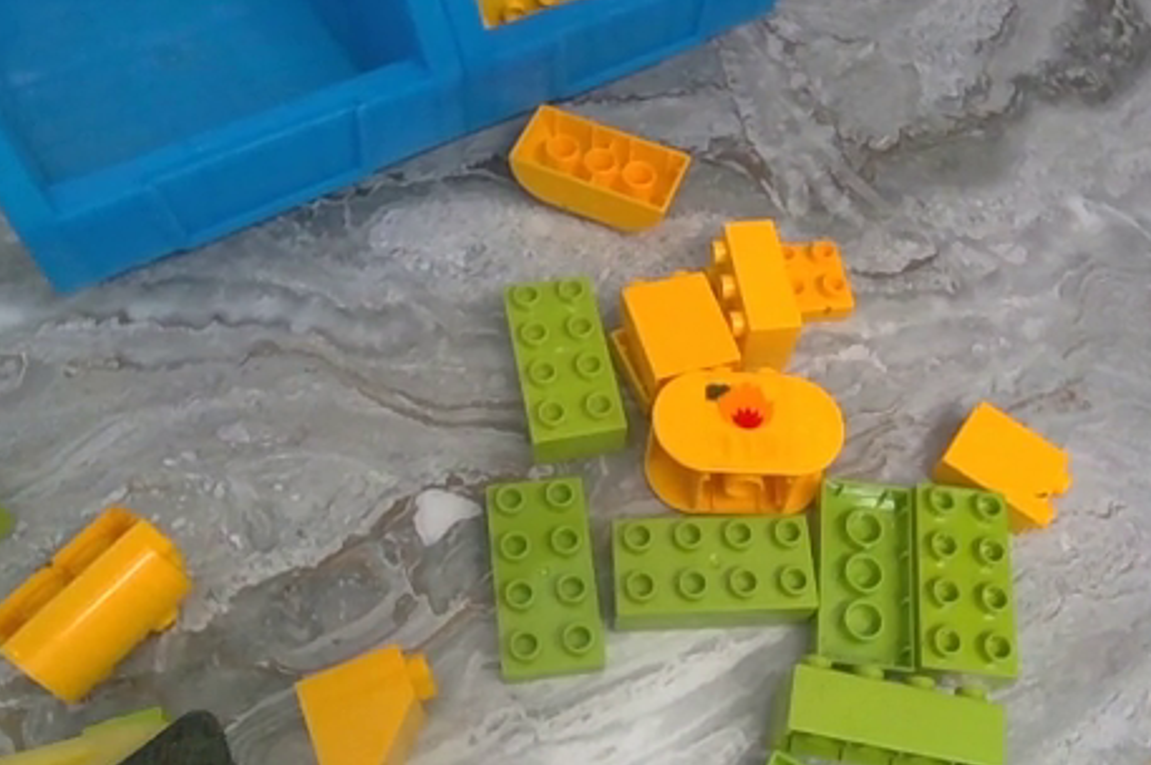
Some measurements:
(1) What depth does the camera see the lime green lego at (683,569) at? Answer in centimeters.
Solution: 30.6 centimeters
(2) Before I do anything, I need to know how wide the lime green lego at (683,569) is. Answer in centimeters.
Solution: 3.4 centimeters
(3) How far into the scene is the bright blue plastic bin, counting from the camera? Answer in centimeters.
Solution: 41.7 centimeters
